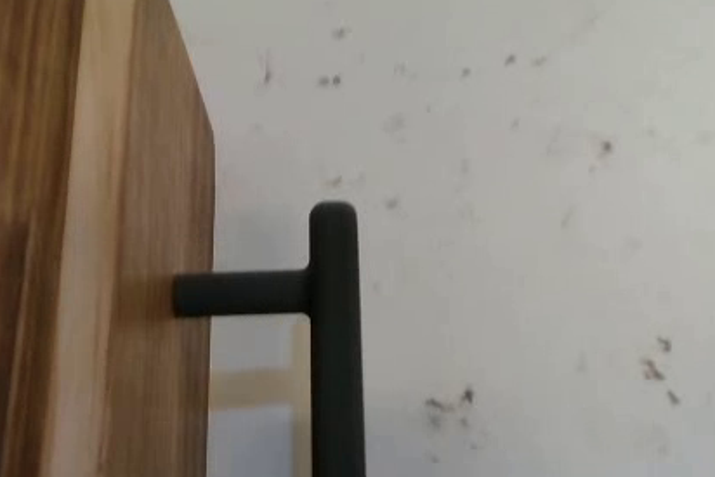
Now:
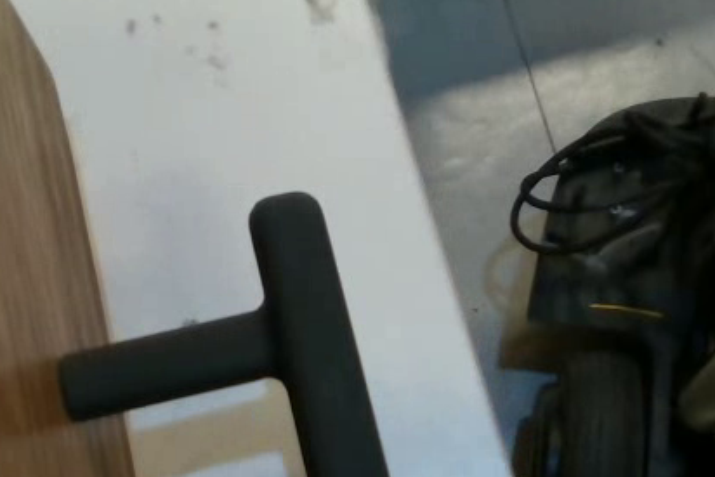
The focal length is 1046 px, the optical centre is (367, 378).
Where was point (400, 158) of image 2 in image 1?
out of view
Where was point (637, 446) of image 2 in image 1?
out of view
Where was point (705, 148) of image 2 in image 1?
out of view
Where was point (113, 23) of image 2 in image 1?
out of view
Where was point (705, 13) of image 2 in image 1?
out of view
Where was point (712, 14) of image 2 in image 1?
out of view
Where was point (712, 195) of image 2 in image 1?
out of view
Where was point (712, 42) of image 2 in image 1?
out of view
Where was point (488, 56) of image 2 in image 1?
out of view
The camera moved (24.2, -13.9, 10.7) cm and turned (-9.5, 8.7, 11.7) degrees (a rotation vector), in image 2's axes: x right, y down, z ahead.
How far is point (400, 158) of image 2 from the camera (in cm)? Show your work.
Same point in image 1: out of view, so can't triangulate
Estimated depth ≈ 28.7 cm
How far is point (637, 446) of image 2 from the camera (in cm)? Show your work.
Same point in image 1: out of view, so can't triangulate
Estimated depth ≈ 72.6 cm
